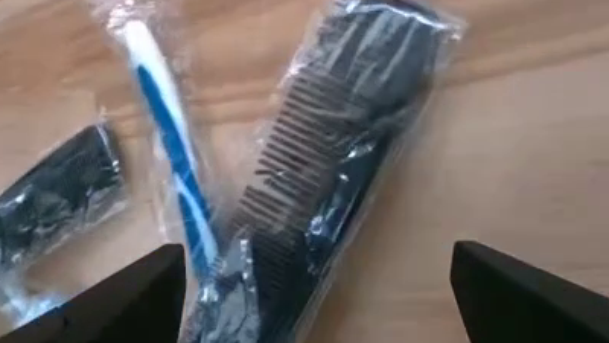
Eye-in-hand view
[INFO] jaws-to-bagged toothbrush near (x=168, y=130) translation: left 4.6 centimeters, up 1.4 centimeters, forward 5.6 centimeters
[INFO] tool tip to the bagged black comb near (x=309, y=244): 1.9 centimeters
